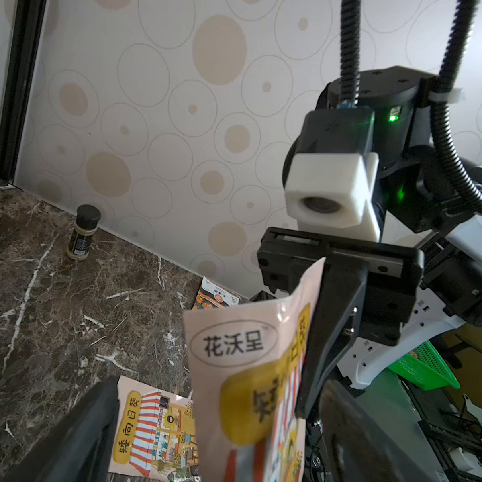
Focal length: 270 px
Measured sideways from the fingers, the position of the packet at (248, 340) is 1.0 centimetres right.
